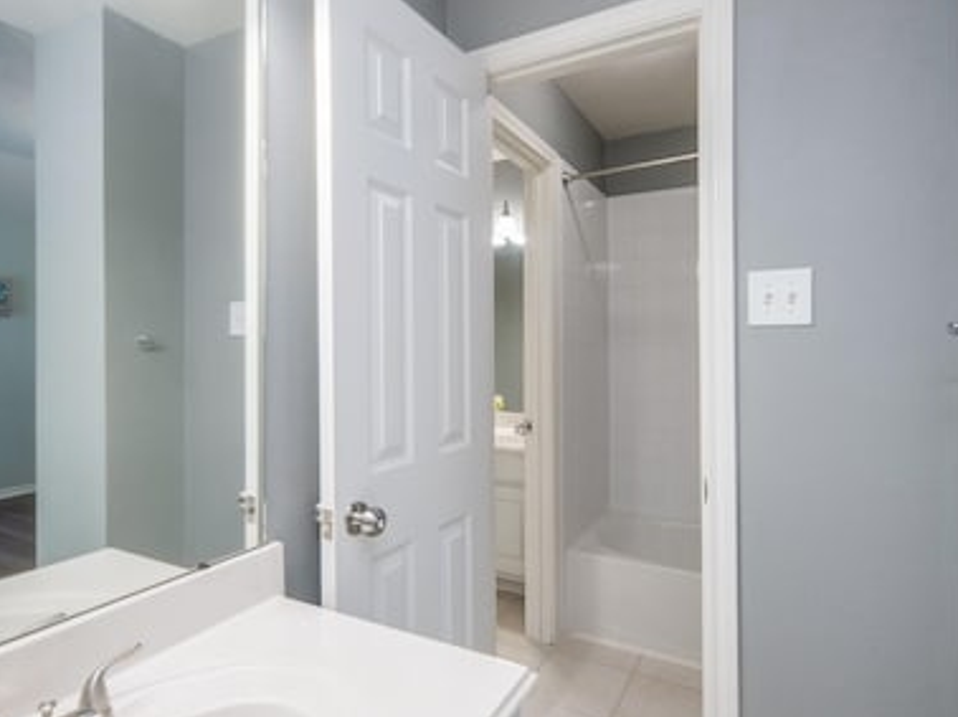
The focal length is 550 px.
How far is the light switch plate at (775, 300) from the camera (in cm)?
122.4
